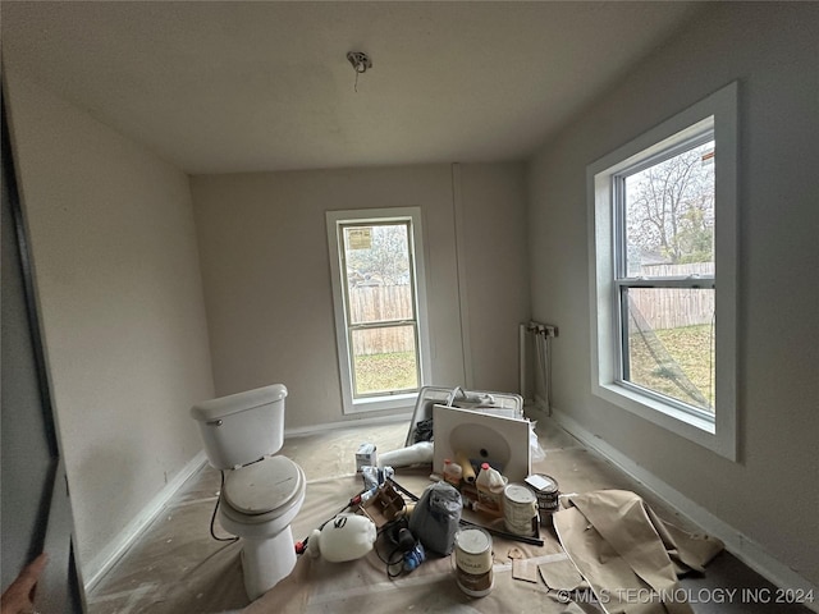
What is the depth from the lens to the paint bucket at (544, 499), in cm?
150.7
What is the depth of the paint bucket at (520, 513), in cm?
143.3
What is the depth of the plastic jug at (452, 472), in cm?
171.9
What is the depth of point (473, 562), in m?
1.191
